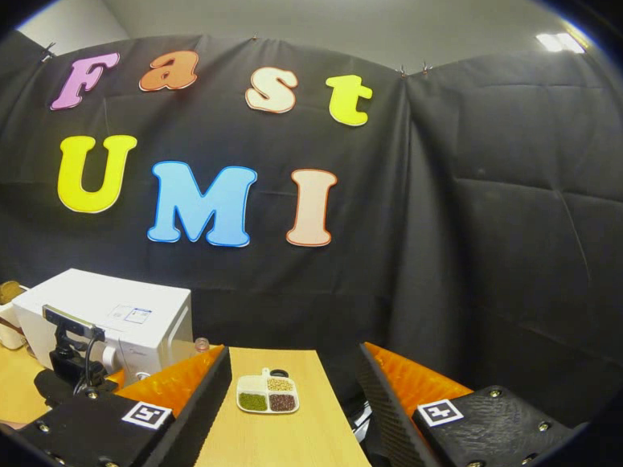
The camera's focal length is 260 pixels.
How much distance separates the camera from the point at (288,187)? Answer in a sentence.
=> It's about 840 mm away.
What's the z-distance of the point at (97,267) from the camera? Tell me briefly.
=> Close to 671 mm.
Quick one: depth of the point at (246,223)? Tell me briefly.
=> About 814 mm.
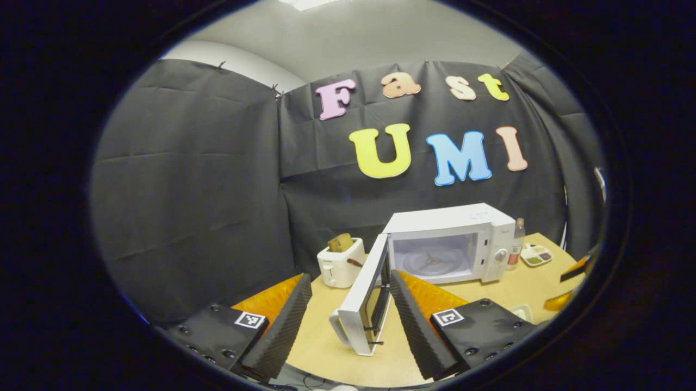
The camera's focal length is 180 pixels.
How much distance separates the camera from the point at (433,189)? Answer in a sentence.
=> It's about 885 mm away.
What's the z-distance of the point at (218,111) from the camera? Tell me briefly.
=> Close to 666 mm.
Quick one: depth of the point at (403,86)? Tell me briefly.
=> About 905 mm.
